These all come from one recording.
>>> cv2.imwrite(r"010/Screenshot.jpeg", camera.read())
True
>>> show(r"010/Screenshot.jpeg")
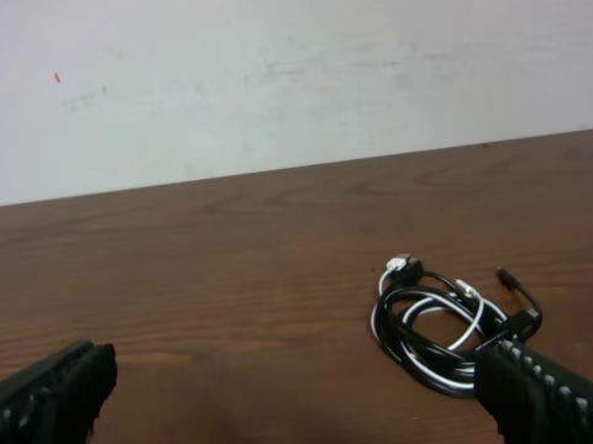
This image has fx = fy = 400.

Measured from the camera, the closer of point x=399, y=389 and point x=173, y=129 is point x=399, y=389.
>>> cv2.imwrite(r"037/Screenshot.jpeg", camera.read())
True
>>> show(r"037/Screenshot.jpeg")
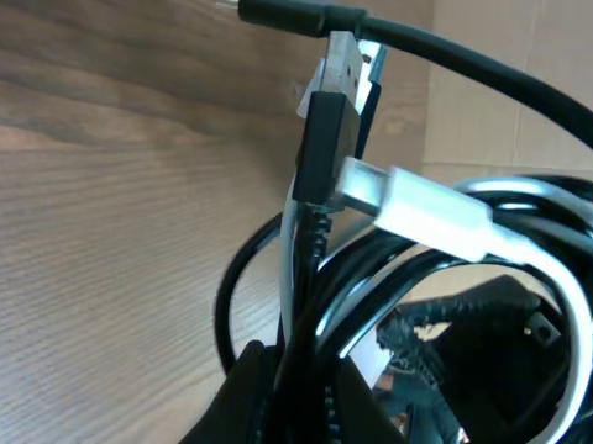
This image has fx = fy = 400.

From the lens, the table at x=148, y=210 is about 234 mm away.
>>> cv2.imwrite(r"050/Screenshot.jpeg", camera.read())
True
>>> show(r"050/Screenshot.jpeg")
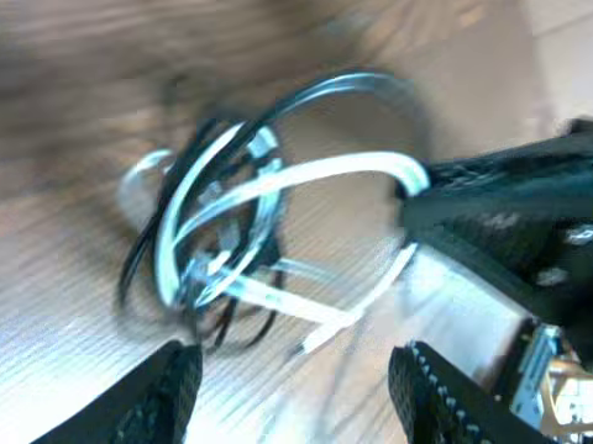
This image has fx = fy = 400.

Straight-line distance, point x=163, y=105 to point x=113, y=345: 141 mm.
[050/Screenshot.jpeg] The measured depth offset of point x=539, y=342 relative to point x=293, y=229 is 227 mm.
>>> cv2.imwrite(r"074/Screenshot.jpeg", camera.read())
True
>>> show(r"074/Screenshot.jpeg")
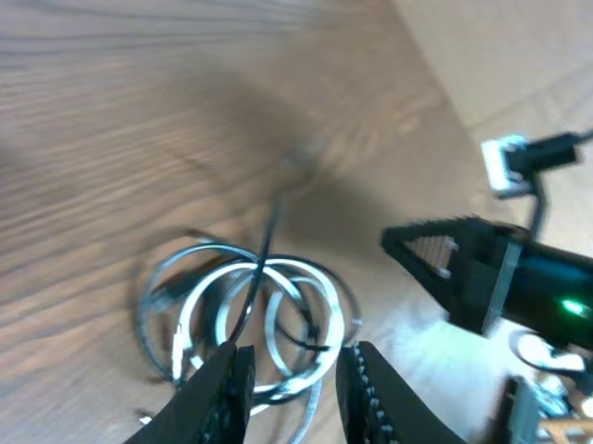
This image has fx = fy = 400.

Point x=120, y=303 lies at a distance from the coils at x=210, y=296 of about 69 mm.
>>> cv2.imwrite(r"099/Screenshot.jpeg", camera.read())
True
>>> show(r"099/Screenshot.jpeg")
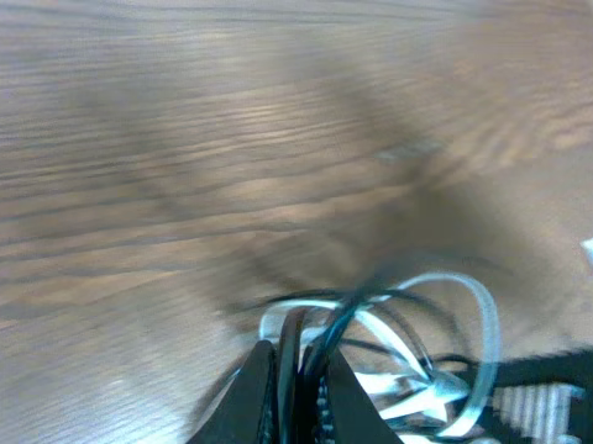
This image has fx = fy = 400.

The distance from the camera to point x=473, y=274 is 385 mm.
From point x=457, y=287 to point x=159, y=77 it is 316 mm.
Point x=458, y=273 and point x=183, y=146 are 272 mm apart.
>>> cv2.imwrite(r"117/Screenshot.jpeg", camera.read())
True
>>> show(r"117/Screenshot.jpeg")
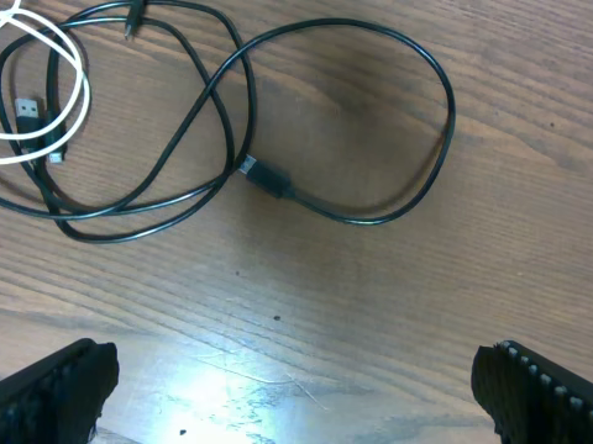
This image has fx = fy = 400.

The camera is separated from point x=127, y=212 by 269 mm.
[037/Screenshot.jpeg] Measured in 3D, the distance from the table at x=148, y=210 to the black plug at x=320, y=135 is 172 mm.
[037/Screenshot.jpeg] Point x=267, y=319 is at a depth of 365 mm.
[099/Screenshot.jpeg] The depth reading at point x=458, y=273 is 378 mm.
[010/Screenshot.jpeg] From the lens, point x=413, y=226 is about 456 mm away.
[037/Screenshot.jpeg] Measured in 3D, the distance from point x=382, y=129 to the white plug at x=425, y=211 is 523 mm.
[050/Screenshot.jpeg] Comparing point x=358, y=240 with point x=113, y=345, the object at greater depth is point x=358, y=240.
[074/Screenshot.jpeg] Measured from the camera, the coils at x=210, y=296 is 321 mm away.
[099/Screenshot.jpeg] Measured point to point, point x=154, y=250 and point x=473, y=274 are 292 mm apart.
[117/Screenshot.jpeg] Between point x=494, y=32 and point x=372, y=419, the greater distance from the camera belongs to point x=494, y=32.
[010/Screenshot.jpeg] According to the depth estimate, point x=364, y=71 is 571 mm from the camera.
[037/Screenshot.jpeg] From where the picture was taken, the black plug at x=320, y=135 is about 89 mm away.
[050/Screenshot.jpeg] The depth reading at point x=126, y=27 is 233 mm.
